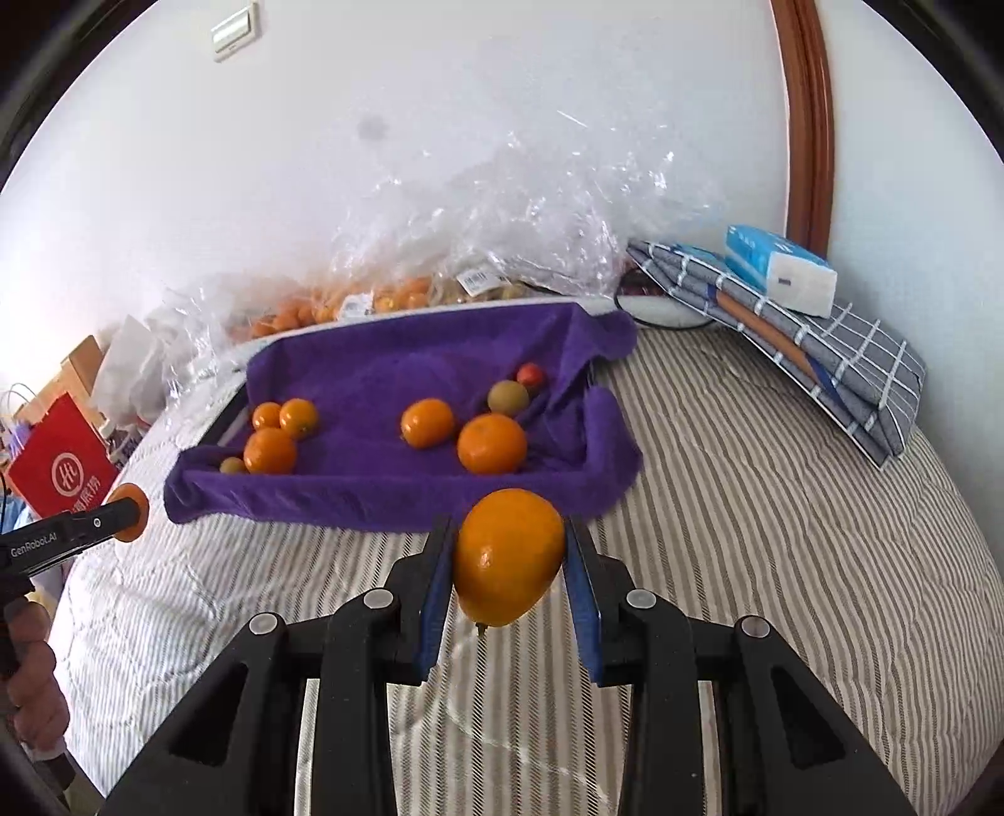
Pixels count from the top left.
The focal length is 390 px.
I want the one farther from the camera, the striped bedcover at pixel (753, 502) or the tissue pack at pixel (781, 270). My answer is the tissue pack.
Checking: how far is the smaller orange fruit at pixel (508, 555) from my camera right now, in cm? Somewhere near 10.0 centimetres.
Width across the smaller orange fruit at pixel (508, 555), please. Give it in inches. About 1.2 inches.
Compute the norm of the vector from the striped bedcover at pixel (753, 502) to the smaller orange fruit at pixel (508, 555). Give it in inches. It comes to 7.1 inches.
